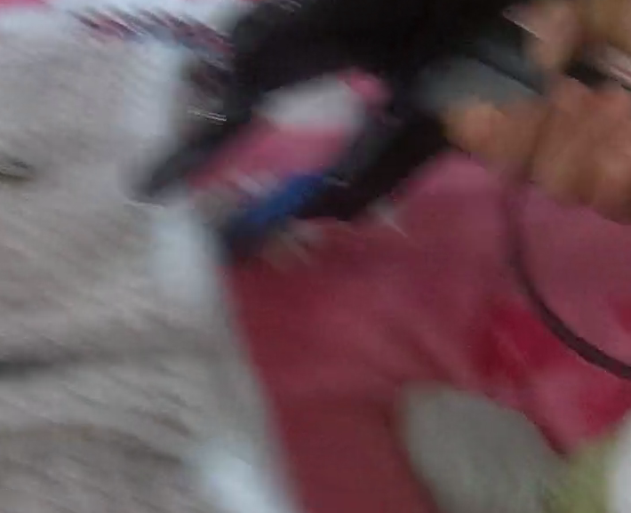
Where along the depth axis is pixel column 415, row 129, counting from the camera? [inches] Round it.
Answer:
11 inches
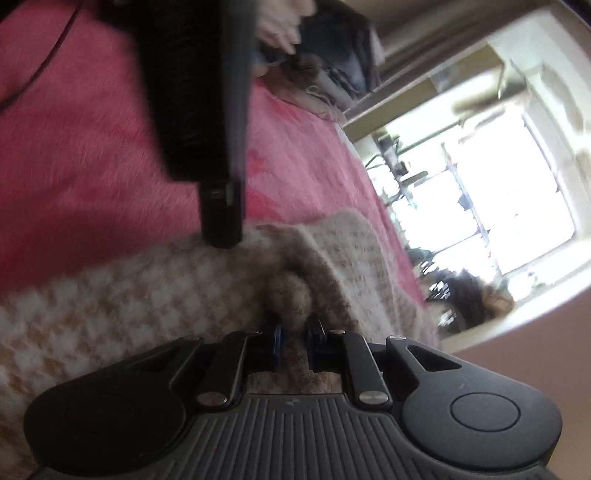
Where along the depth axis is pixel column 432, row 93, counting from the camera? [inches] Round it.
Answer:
54 inches
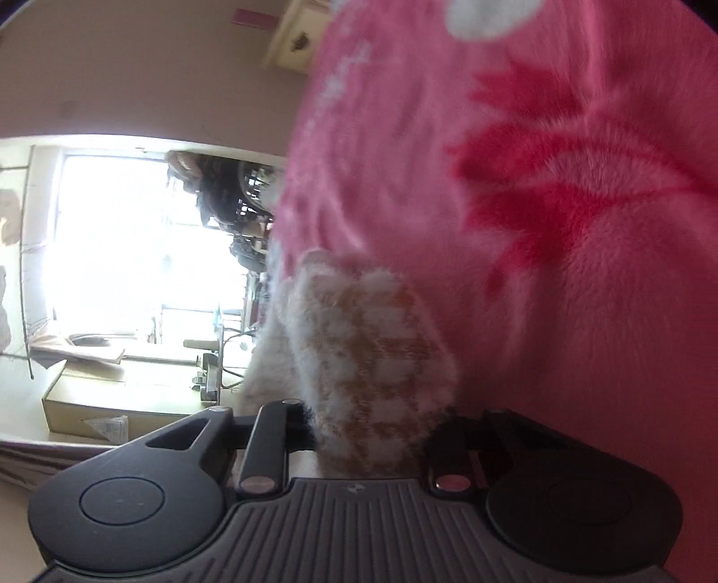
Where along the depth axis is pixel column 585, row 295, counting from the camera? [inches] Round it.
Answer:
3 inches
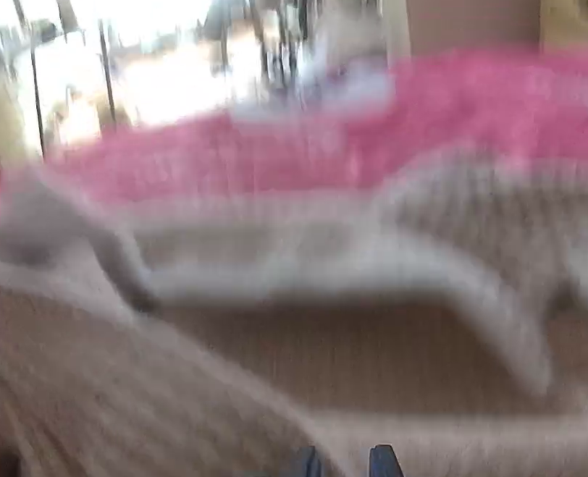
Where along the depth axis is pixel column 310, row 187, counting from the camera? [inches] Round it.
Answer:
16 inches
